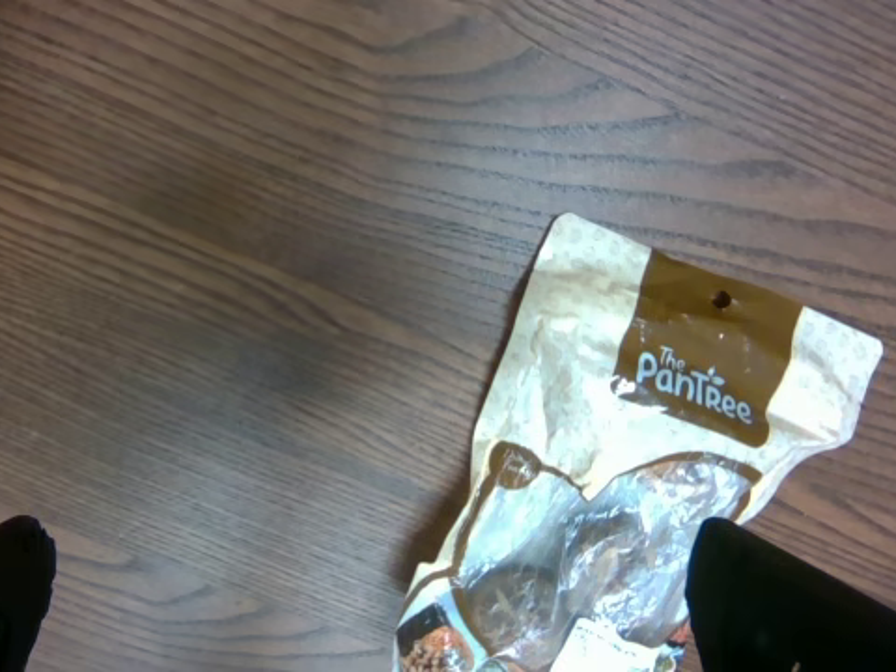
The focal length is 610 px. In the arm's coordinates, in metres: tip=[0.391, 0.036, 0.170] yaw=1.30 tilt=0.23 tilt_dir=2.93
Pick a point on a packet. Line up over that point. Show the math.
Packet: pixel (680, 383)
Where the gripper would land: (365, 326)
Offset right in the picture ≈ 0.130 m
Offset up in the picture ≈ -0.018 m
Picture right, in the arm's axes = (cos(yaw), sin(yaw)) = (cos(1.30), sin(1.30)) = (0.267, 0.964)
Picture up, in the arm's axes = (-sin(yaw), cos(yaw)) = (-0.964, 0.267)
Move = offset right × picture right + offset up × picture up = 0.130 × (0.267, 0.964) + (-0.018) × (-0.964, 0.267) = (0.052, 0.121) m
New position = tip + move = (0.391, 0.036) + (0.052, 0.121) = (0.443, 0.157) m
Length of the move = √(0.052² + 0.121²) = 0.132 m
Lined up before the move (within 0.02 m)? 0.132 ≥ 0.02, so no
